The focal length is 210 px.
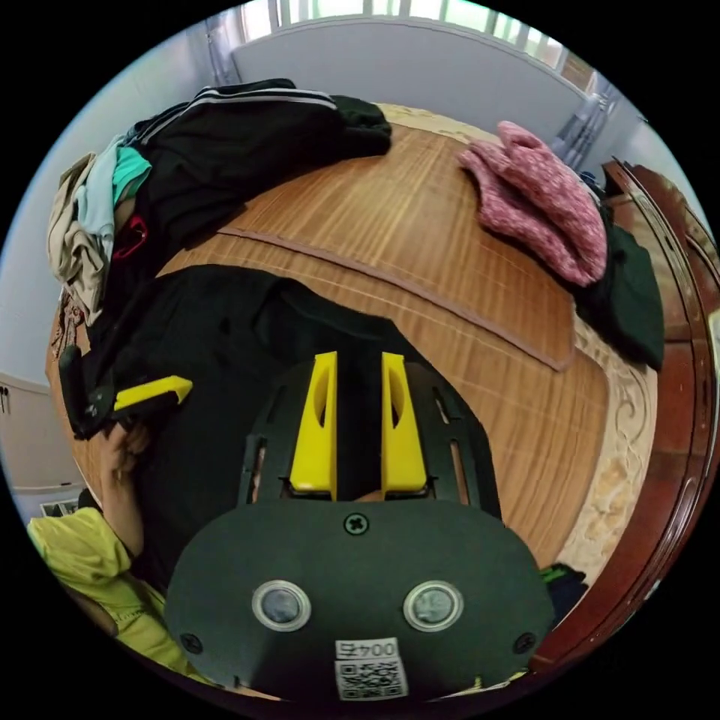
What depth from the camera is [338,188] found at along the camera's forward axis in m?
0.352

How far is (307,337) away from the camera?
11.10 inches

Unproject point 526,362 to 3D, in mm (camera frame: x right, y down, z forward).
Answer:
(293, -5, 295)

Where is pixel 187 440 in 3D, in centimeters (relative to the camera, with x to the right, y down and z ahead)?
(-27.4, 12.1, 26.0)

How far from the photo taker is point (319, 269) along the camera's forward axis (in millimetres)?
316

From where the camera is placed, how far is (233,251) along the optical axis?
0.328 m

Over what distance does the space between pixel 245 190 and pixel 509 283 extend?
22.45 inches

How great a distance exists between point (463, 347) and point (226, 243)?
1.577ft

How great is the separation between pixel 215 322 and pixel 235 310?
40mm

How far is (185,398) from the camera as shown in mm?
272

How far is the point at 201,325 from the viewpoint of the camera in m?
0.288

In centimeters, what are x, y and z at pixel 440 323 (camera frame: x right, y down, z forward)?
(12.8, -6.4, 30.3)

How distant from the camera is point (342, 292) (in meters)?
0.309

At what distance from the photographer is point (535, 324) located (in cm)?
30.6

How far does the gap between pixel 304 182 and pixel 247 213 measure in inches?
5.68

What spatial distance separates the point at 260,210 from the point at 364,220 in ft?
0.735

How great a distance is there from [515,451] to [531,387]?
11.2 cm

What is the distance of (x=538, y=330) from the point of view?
30.4 cm
